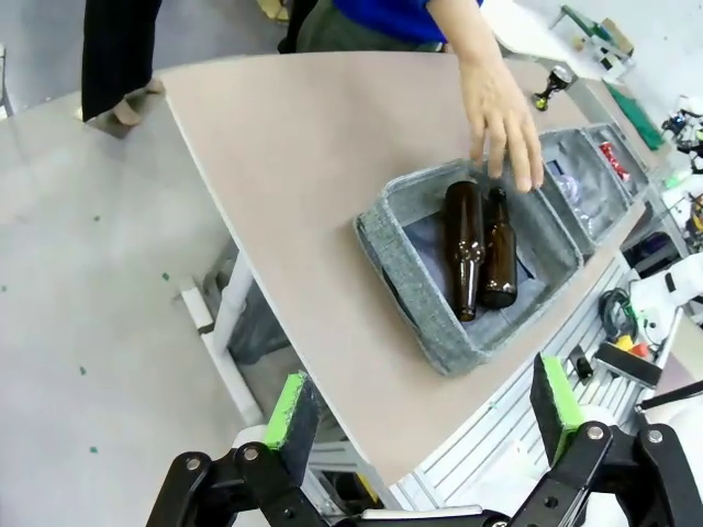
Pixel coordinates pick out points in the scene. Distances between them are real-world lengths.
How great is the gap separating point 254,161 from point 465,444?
0.521 m

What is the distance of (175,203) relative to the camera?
1327mm

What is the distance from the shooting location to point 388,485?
0.372 metres

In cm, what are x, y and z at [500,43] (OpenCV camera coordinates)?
(47.8, -72.8, 107.9)

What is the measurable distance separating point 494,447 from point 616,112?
1.967m

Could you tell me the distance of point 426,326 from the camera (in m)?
0.422

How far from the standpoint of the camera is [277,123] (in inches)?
20.27

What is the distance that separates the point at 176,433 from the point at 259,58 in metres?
1.004

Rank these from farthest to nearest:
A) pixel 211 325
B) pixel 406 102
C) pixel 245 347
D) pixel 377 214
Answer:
pixel 211 325, pixel 245 347, pixel 406 102, pixel 377 214

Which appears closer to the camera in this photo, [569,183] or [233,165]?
[233,165]

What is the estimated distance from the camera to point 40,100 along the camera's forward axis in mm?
1225

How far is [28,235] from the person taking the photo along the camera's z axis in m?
1.035

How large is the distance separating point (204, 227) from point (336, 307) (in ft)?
3.453

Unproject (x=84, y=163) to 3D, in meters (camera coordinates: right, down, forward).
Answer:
(-1.003, -0.399, 1.223)

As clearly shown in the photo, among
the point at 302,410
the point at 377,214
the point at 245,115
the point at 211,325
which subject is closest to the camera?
the point at 302,410

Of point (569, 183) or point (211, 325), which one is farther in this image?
point (211, 325)

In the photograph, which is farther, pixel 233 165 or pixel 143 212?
pixel 143 212

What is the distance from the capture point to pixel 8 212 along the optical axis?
1.022 m

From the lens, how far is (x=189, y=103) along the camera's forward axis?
1.539 ft

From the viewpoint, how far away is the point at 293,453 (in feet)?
0.352

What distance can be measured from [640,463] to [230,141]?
50.3 cm

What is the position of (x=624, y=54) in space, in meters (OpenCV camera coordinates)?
(1.880, -1.483, 1.997)

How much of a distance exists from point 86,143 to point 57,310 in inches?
26.61
